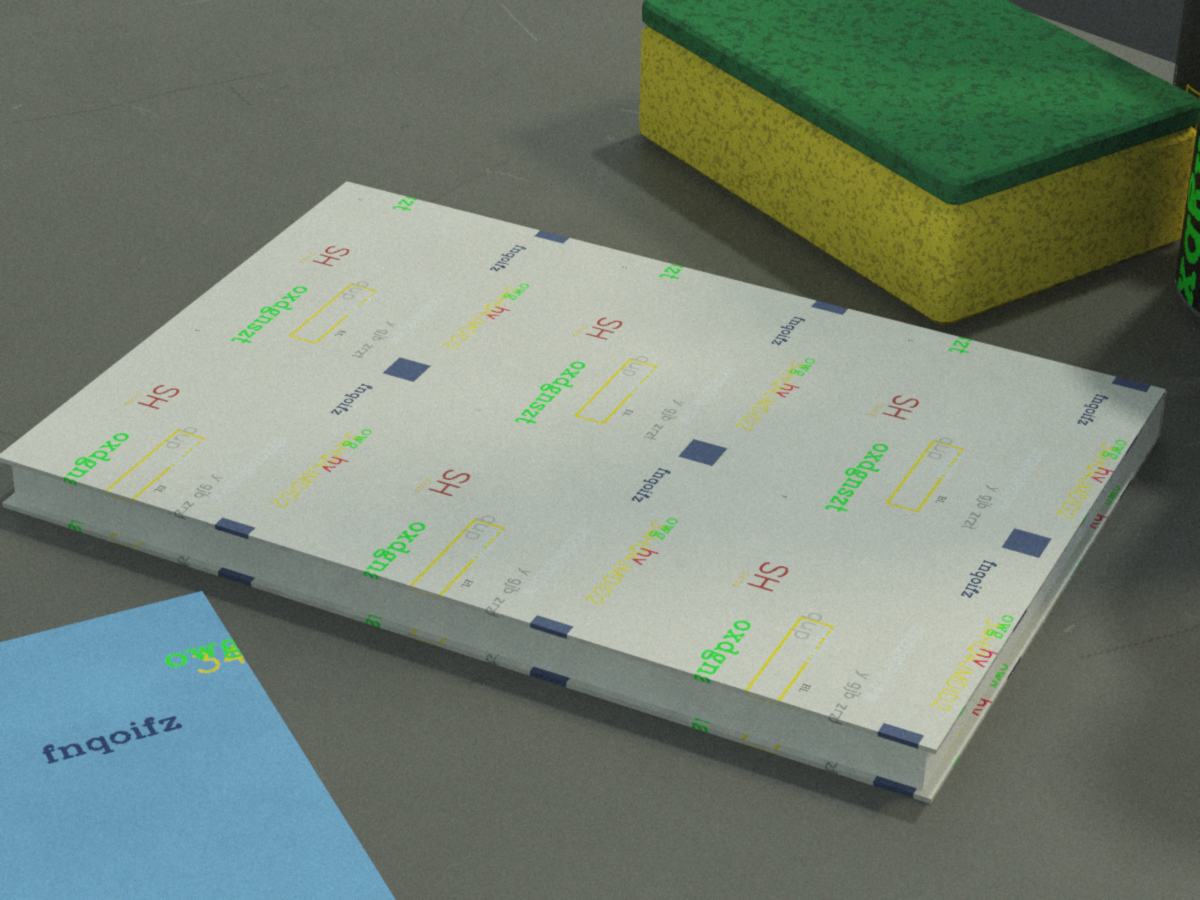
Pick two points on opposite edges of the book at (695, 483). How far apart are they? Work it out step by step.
Real size ≈ 18.5 cm
Endpoints: (174, 317), (1057, 599)
Size in the image = sqrt((1057 - 174)^2 + (599 - 317)^2) = 927 px
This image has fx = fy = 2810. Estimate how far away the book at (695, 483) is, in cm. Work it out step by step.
Depth = focal length * real size / size in the image = 2810 * 18.5 / 927 = 56.1 cm
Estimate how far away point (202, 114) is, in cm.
66.7
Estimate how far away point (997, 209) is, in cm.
57.8
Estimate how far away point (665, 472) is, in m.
0.519
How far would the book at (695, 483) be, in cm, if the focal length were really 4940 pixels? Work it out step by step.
Depth = focal length * real size / size in the image = 4940 * 18.5 / 927 = 98.6 cm
